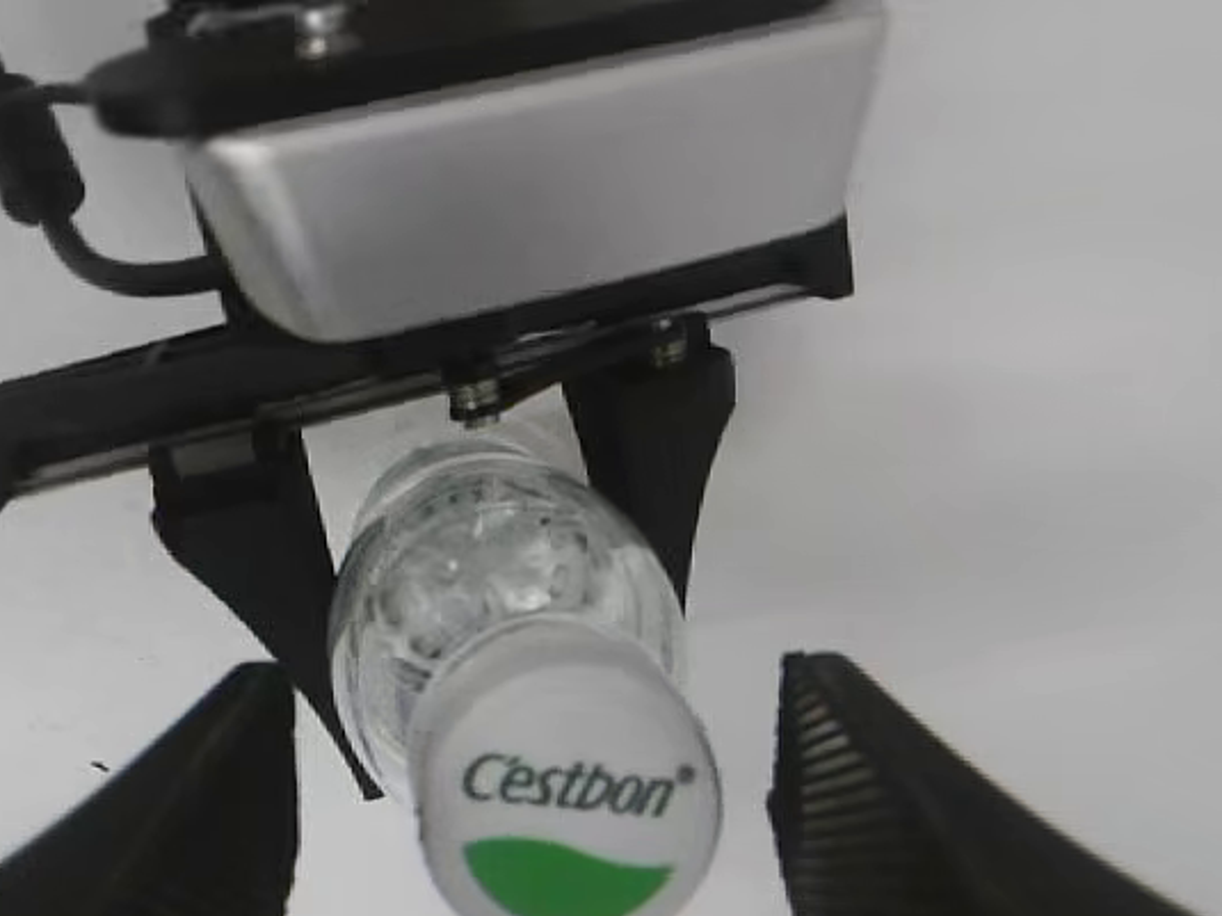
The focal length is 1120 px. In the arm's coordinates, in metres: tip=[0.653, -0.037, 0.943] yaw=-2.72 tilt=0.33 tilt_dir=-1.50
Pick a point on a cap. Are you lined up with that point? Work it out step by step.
Cap: at (567, 800)
Going straight down, the gripper lands at: (545, 741)
Error right in the image ≈ -0.001 m
Error up in the image ≈ 0.001 m
Image right, in the arm's axes = (cos(yaw), sin(yaw)) = (cos(-2.72), sin(-2.72)) = (-0.912, -0.409)
Image up, in the arm's axes = (-sin(yaw), cos(yaw)) = (0.409, -0.912)
Move = error right * image right + error up * image up = -0.001 * (-0.912, -0.409) + 0.001 * (0.409, -0.912) = (0.001, -0.001) m
Goal = tip + move = (0.653, -0.037) + (0.001, -0.001) = (0.654, -0.038) m
Length of the move = sqrt(0.001^2 + (-0.001)^2) = 0.001 m
Lined up (within 0.02 m)? 0.001 < 0.02, so yes
